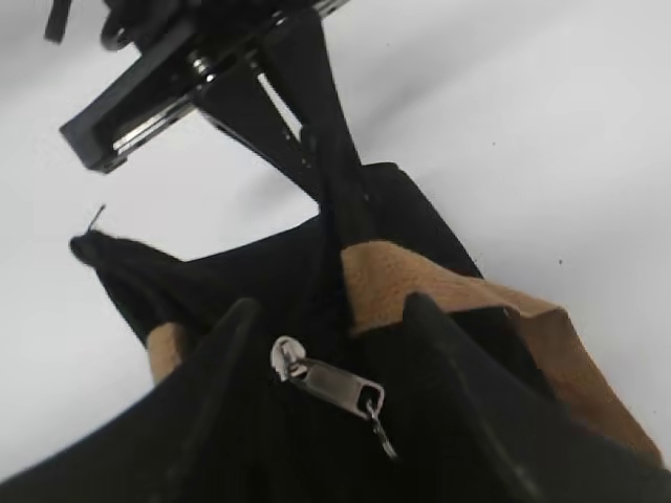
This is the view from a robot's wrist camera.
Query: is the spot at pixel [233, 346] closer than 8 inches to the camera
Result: Yep.
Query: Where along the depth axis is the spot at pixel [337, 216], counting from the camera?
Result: 5.2 inches.
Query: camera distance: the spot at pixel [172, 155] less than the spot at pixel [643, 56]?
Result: Nope.
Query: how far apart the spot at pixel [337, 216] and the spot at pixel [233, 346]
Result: 1.9 inches.
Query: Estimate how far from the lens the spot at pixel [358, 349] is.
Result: 5.0 inches.
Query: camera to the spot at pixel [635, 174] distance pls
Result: 12.0 inches.
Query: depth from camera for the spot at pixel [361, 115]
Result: 13.7 inches.
